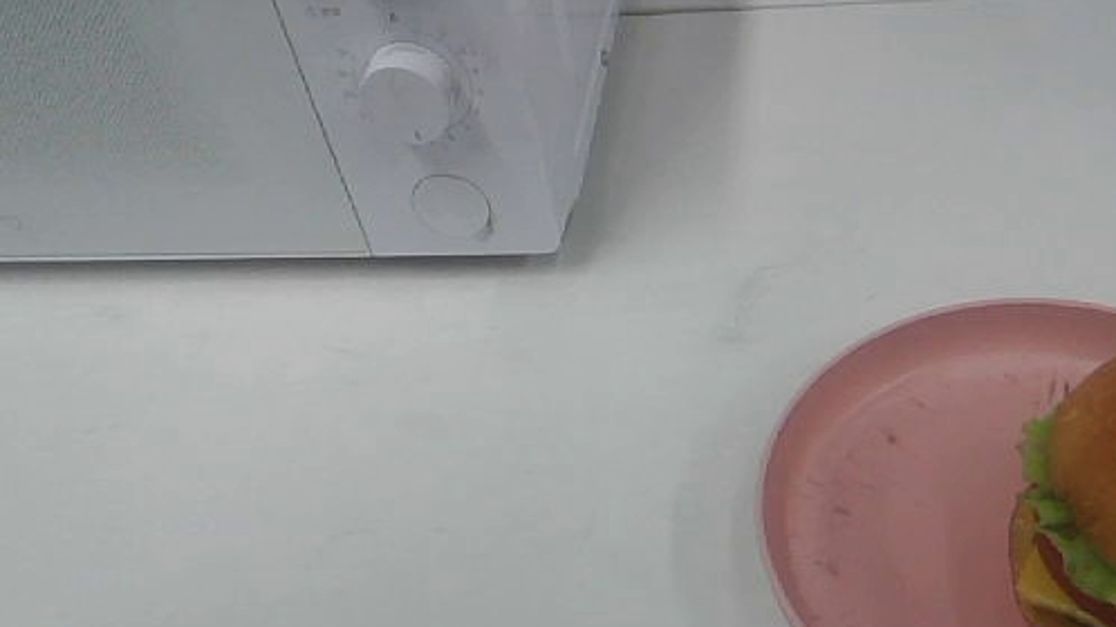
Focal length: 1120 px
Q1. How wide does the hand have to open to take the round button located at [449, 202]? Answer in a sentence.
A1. I'd estimate 34 mm.

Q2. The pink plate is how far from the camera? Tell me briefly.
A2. Maybe 437 mm.

